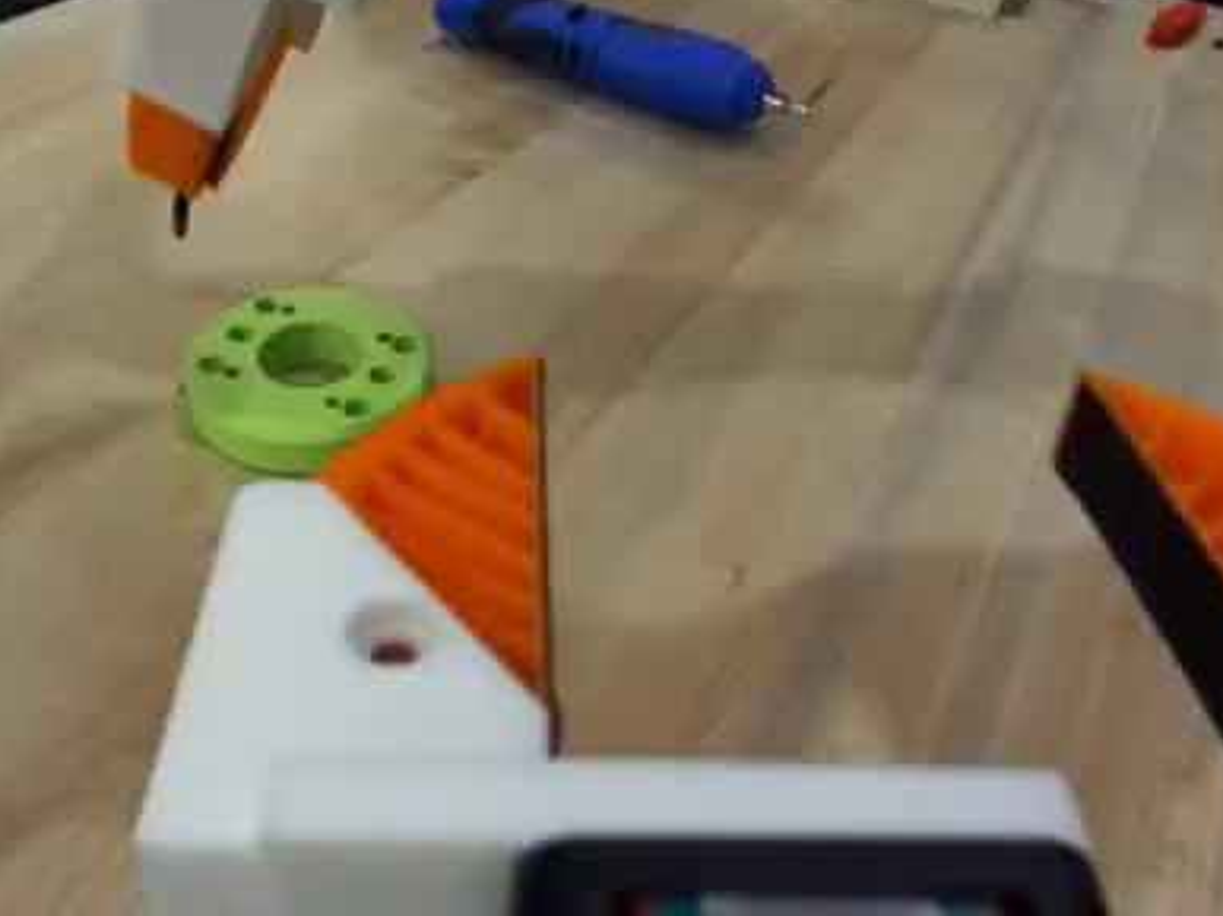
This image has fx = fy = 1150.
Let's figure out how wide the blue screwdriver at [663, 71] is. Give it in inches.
1.7 in.
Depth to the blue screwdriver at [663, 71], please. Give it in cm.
61.2 cm.
